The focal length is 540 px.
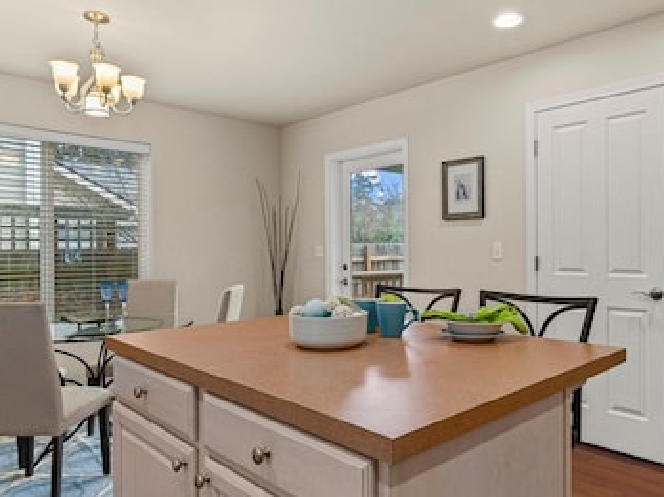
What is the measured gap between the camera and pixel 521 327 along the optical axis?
159 centimetres

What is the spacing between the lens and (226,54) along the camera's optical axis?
3447 mm

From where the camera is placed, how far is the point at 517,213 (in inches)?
131

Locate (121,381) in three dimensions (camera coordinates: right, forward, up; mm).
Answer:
(-638, 1724, -411)

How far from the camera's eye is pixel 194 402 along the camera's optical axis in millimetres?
1329

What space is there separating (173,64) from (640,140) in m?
2.89

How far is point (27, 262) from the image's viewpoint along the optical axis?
406 cm

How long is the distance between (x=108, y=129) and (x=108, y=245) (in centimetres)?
90

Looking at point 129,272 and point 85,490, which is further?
point 129,272

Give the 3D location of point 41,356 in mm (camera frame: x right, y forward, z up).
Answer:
(-1168, 2307, -441)

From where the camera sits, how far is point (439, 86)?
384 cm

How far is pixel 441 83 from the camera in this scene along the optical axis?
382 centimetres

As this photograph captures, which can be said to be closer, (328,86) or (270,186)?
(328,86)

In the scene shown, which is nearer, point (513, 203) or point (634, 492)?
point (634, 492)

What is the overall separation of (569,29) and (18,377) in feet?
10.5

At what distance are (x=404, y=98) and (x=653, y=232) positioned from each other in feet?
6.93

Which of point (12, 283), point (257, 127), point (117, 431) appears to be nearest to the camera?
point (117, 431)

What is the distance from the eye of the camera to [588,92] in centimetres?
294

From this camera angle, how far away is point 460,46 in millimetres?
3215

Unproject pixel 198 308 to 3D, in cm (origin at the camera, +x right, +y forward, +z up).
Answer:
(-113, 479, -52)

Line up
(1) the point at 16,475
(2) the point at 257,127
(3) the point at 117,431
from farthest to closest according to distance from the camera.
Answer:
(2) the point at 257,127
(1) the point at 16,475
(3) the point at 117,431

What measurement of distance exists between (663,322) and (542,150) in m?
1.20

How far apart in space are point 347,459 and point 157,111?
13.9 ft
